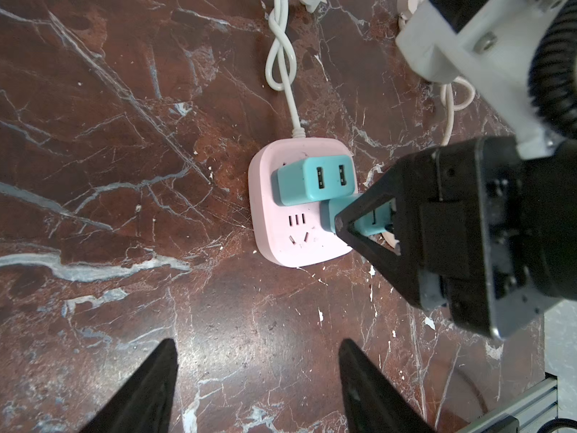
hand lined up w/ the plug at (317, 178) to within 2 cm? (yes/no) No.
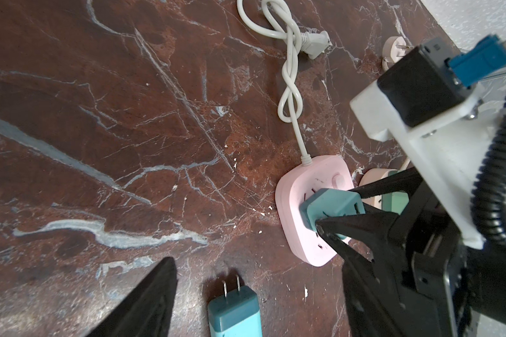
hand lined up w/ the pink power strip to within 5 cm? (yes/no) No.
